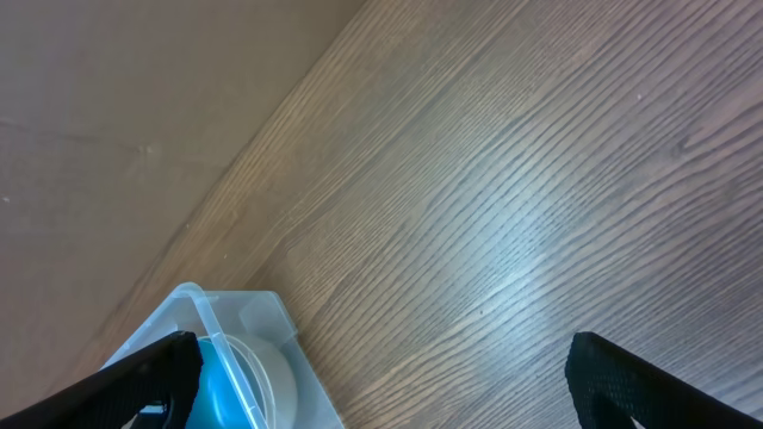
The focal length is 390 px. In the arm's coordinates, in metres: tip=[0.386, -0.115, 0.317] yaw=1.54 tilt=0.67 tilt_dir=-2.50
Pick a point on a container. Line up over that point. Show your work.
Container: at (240, 321)
Where the gripper would land: (521, 272)
Offset right in the picture ≈ -0.323 m
Offset up in the picture ≈ -0.070 m
Picture right, in the arm's axes = (cos(yaw), sin(yaw)) = (cos(1.54), sin(1.54)) = (0.031, 1.000)
Picture up, in the arm's axes = (-sin(yaw), cos(yaw)) = (-1.000, 0.031)
Move = offset right · picture right + offset up · picture up = -0.323 · (0.031, 1.000) + (-0.070) · (-1.000, 0.031) = (0.060, -0.325) m
New position = tip + move = (0.386, -0.115) + (0.060, -0.325) = (0.446, -0.440) m
Length of the move = √(0.060² + (-0.325)²) = 0.330 m
Lined up already (within 0.02 m)? 0.330 ≥ 0.02, so no
